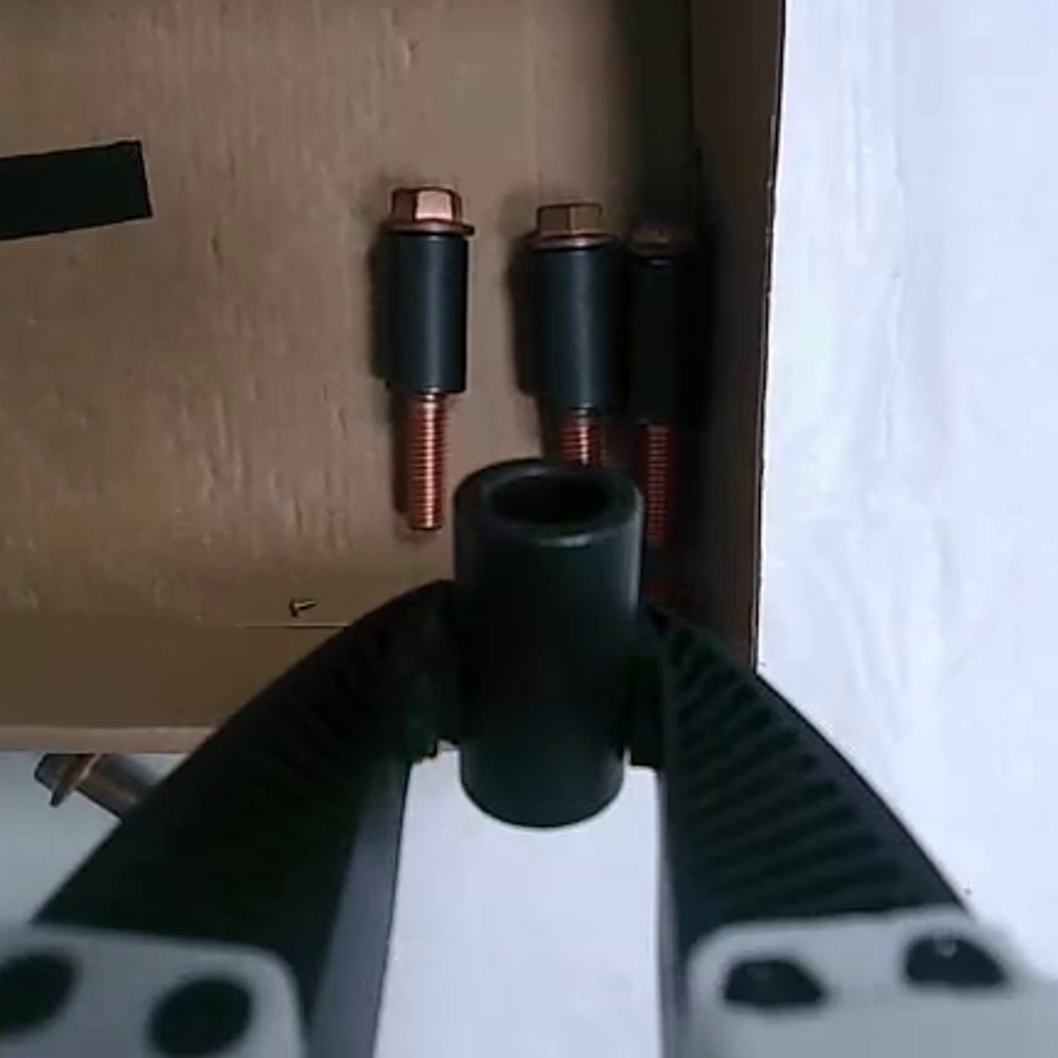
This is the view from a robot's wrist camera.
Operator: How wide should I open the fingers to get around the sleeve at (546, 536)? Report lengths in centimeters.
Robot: Around 2.1 centimeters.
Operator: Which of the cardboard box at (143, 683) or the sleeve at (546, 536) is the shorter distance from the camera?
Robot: The sleeve.
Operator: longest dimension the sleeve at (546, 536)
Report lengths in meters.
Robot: Around 0.045 meters.
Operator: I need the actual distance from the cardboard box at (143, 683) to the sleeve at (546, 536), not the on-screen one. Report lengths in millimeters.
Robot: Around 130 millimeters.
